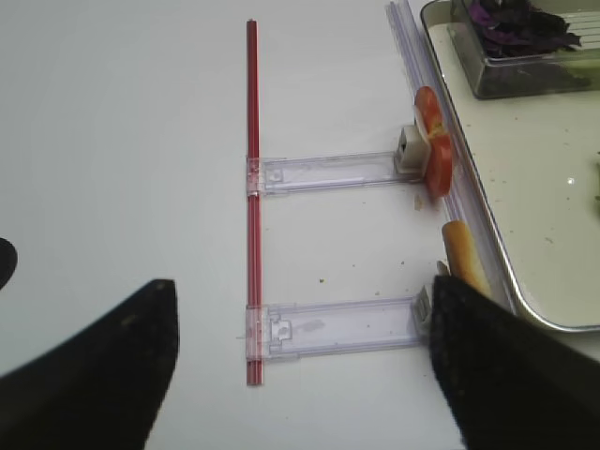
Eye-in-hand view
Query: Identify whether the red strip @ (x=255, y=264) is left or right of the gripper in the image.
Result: Left.
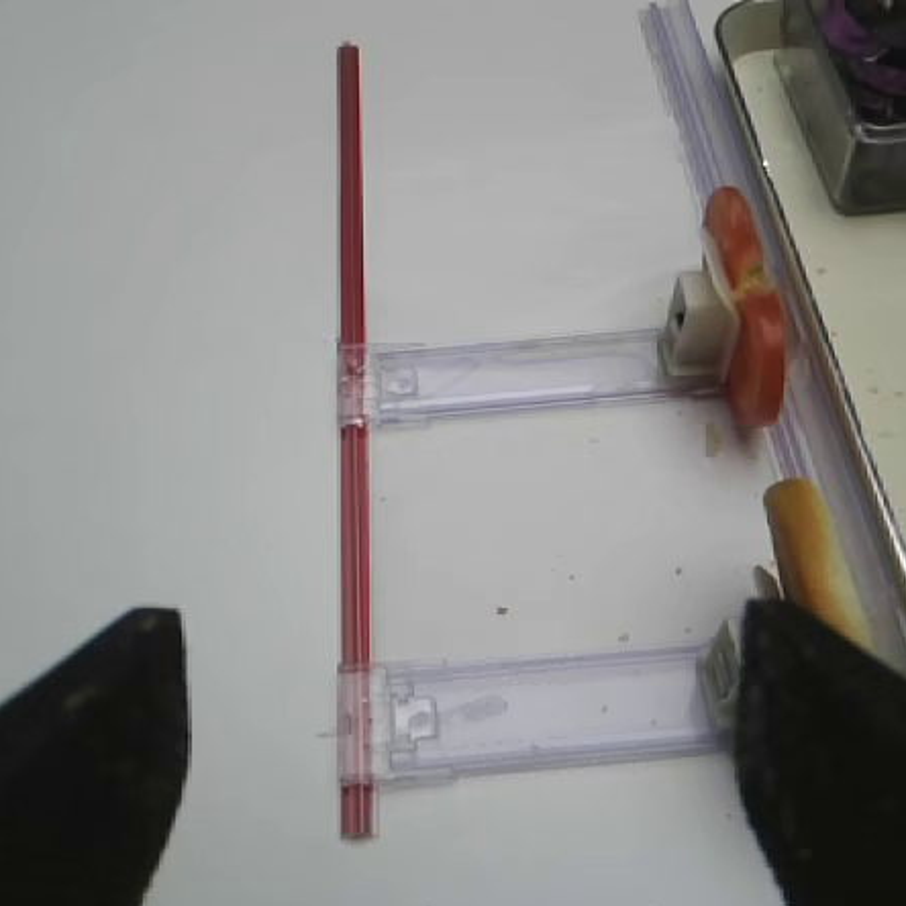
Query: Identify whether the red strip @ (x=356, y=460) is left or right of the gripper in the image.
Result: Left.
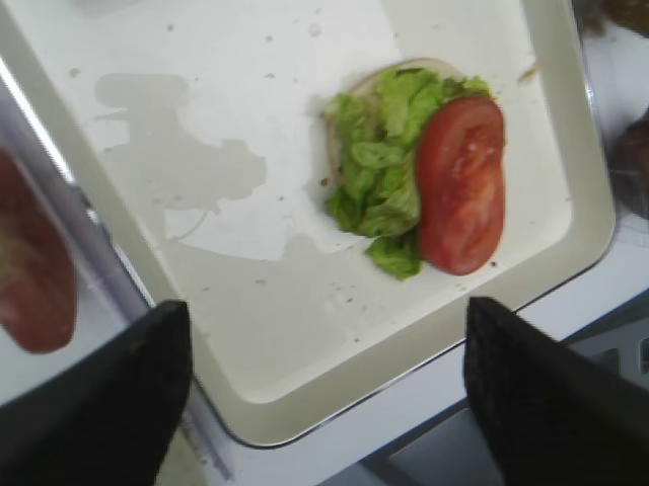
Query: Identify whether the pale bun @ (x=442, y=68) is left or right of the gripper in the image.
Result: Right.
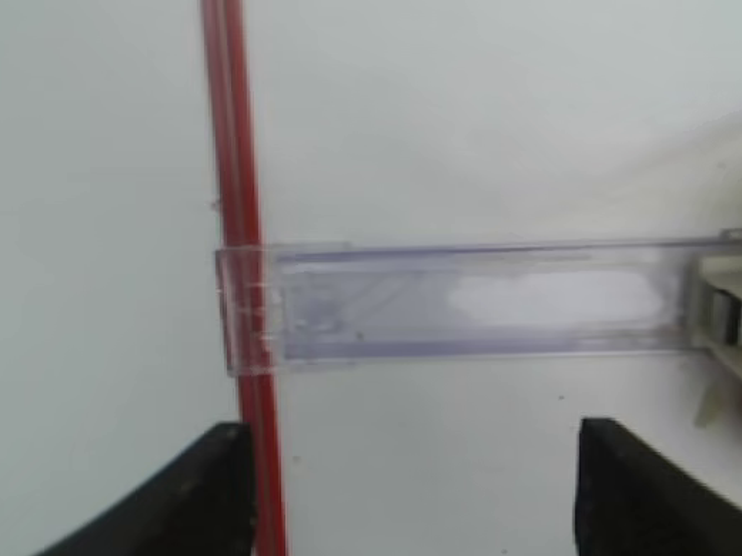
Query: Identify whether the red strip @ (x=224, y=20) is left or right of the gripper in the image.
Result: Left.
